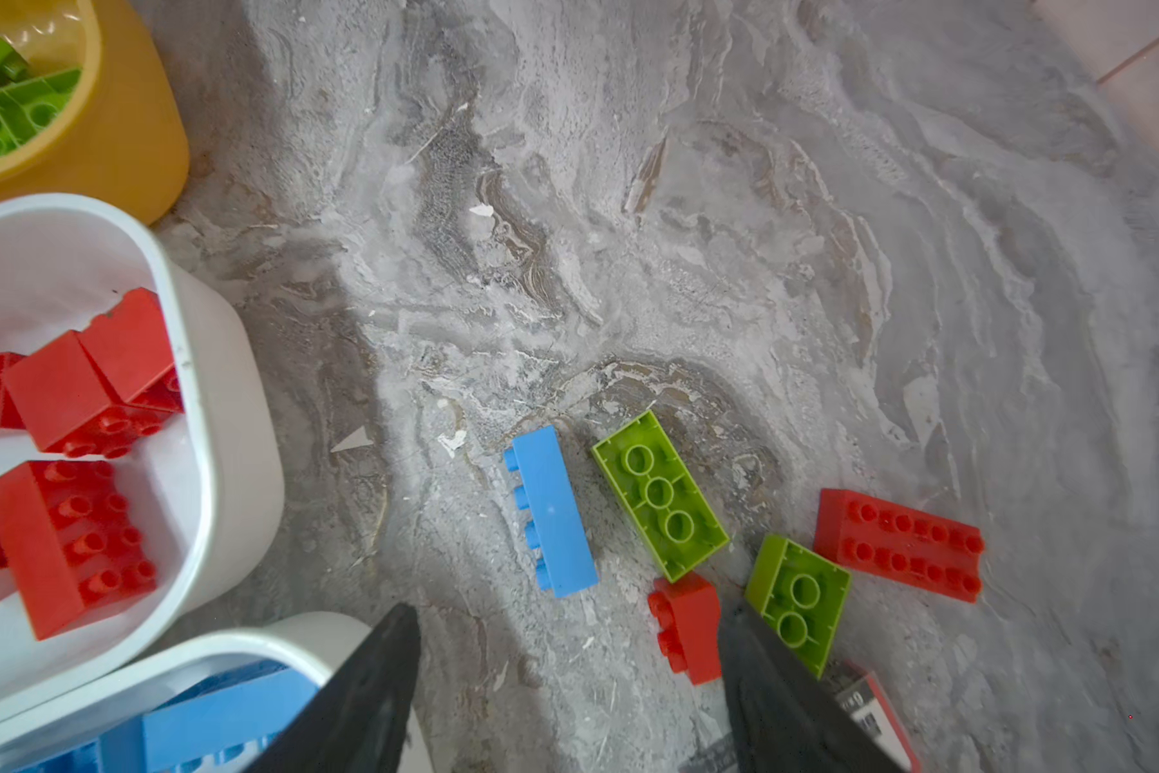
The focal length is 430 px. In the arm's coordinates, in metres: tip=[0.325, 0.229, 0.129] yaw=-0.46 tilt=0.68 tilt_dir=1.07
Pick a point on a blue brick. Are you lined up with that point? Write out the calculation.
Blue brick: at (549, 513)
Where the gripper would land if it went straight down: (550, 556)
Error right in the image ≈ -0.001 m
Error up in the image ≈ 0.015 m
Image right, in the arm's axes = (cos(yaw), sin(yaw)) = (cos(-0.46), sin(-0.46)) = (0.896, -0.444)
Image up, in the arm's axes = (-sin(yaw), cos(yaw)) = (0.444, 0.896)
Move = error right × image right + error up × image up = -0.001 × (0.896, -0.444) + 0.015 × (0.444, 0.896) = (0.006, 0.014) m
Target = tip + move = (0.325, 0.229) + (0.006, 0.014) = (0.331, 0.243) m
Length of the move = √(0.006² + 0.014²) = 0.015 m
Lined up (within 0.02 m)? 0.015 < 0.02, so yes
